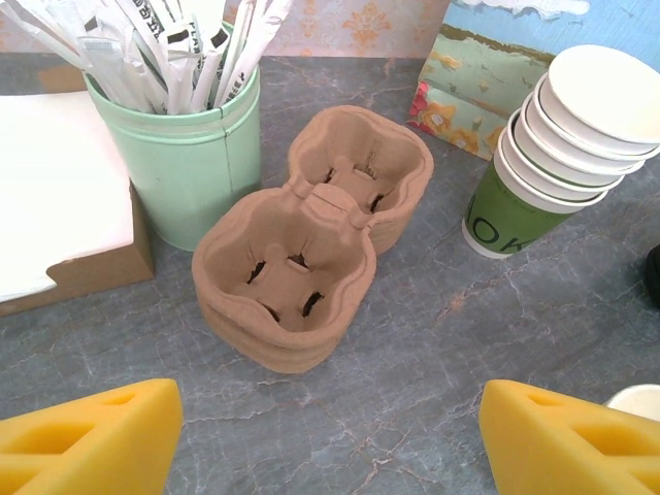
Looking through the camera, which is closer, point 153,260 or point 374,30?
point 153,260

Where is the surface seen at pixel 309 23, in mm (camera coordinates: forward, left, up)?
(486, 18, 271)

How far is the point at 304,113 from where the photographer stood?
0.460m

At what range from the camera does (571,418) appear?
0.071m

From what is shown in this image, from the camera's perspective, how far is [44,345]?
1.010 ft

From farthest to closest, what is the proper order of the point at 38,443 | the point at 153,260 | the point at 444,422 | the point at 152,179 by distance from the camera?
1. the point at 153,260
2. the point at 444,422
3. the point at 152,179
4. the point at 38,443

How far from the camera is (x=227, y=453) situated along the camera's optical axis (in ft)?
0.939

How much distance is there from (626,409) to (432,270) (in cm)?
18.8

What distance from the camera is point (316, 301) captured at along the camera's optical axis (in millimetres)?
285

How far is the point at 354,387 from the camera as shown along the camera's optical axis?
0.318 meters

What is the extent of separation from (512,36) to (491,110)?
7.7 centimetres

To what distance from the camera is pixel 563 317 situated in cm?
36.8

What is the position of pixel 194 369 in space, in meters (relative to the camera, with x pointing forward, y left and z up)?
(0.312, 0.101, -0.094)

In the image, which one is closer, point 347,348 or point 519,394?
point 519,394

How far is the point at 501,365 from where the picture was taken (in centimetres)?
34.0

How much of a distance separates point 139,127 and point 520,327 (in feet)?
1.112

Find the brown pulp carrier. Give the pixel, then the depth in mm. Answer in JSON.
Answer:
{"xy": [310, 249], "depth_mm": 293}

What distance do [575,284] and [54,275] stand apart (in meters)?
0.449
